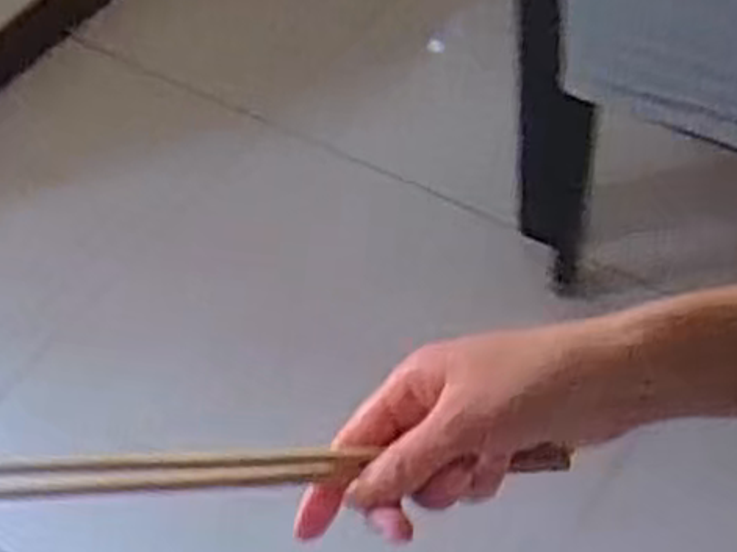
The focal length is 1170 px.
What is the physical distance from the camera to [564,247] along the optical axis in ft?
5.774

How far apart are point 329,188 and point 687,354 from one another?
4.902 feet

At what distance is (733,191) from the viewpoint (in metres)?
1.730

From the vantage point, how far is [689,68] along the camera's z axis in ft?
4.018

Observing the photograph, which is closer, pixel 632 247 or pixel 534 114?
pixel 534 114

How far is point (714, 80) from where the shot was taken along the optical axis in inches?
48.44

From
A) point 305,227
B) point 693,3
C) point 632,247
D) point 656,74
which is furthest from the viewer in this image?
point 305,227

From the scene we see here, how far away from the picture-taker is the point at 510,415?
0.428 meters

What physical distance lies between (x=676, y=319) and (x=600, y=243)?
4.475 feet

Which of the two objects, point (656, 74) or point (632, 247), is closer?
point (656, 74)

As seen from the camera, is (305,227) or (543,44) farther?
(305,227)

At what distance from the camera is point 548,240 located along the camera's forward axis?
1751 mm

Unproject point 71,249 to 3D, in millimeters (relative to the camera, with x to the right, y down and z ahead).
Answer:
(-466, -41, 1893)

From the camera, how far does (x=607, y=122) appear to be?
5.249ft

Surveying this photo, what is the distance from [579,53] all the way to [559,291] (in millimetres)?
588

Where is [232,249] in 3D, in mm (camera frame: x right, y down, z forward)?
(-221, -43, 1945)

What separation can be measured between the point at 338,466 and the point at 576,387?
105 millimetres

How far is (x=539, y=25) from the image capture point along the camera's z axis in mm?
1476

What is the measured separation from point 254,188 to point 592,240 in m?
0.551

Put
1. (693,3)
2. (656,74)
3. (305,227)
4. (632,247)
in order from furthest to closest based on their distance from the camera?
(305,227) > (632,247) > (656,74) > (693,3)

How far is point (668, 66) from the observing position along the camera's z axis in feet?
4.045

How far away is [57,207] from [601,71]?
97.3cm

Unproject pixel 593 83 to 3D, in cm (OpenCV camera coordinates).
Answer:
(25.3, -21.6, 130.7)
